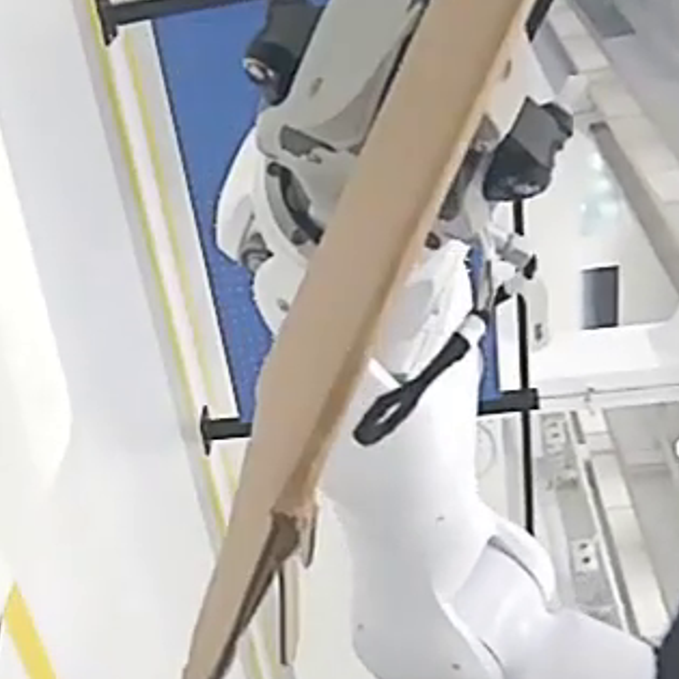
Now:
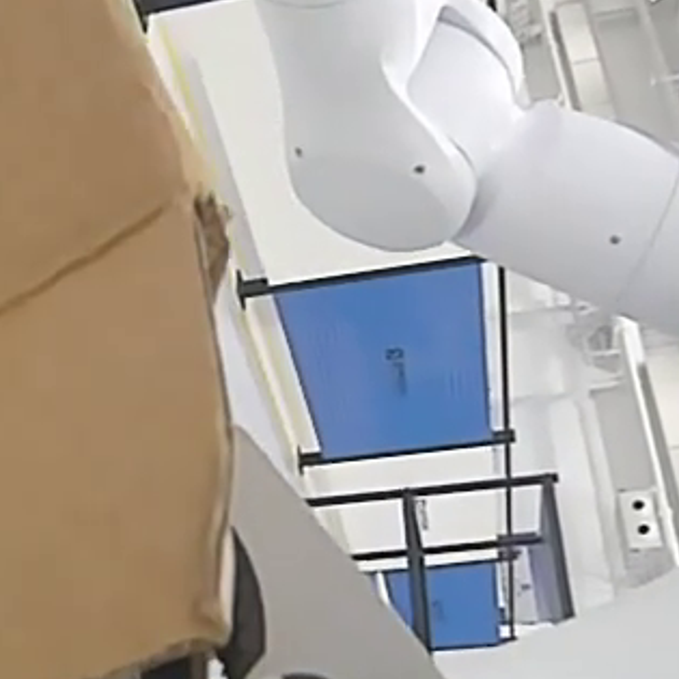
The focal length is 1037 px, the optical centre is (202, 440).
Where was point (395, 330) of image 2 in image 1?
out of view
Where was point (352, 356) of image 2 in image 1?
out of view
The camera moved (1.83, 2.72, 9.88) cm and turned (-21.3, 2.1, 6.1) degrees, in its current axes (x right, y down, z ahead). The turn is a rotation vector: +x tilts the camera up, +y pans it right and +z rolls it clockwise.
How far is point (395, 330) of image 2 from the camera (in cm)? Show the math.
Same point in image 1: out of view, so can't triangulate
Depth ≈ 420.2 cm
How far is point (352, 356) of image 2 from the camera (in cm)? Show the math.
Same point in image 1: out of view, so can't triangulate
Depth ≈ 431.6 cm
